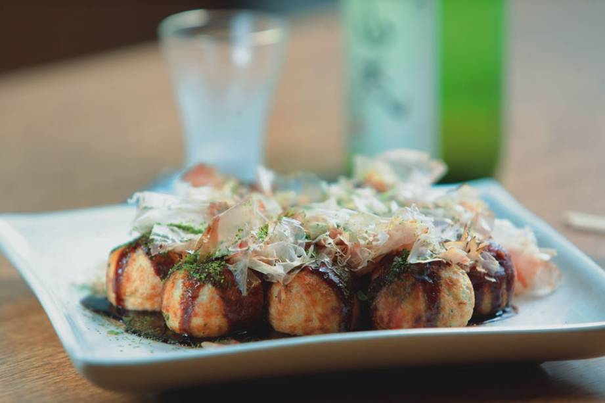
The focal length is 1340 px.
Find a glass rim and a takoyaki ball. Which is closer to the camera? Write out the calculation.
Glass rim: pixel (209, 14), depth: about 72.0 cm
Takoyaki ball: pixel (420, 295), depth: about 46.0 cm
Depths: 46.0 < 72.0
Answer: takoyaki ball
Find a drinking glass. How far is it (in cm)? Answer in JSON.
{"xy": [224, 83], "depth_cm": 67.8}
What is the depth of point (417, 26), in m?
0.664
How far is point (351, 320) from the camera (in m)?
0.469
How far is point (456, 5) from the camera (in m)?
0.674
